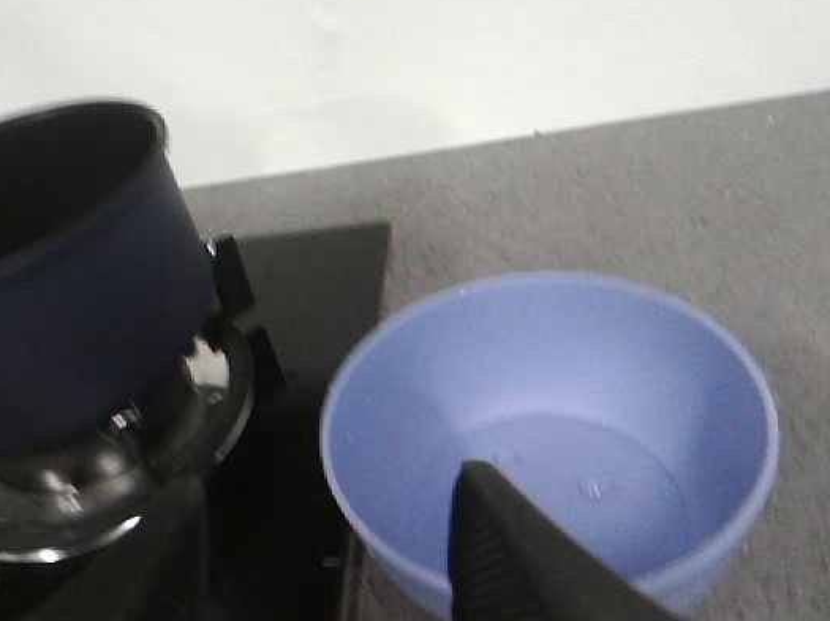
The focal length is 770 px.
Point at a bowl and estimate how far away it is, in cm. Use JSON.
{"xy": [554, 427], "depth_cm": 33.7}
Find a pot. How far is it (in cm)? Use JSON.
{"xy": [41, 301], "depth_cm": 28.4}
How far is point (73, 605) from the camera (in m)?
0.08
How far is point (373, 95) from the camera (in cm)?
57.8
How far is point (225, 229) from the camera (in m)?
0.57
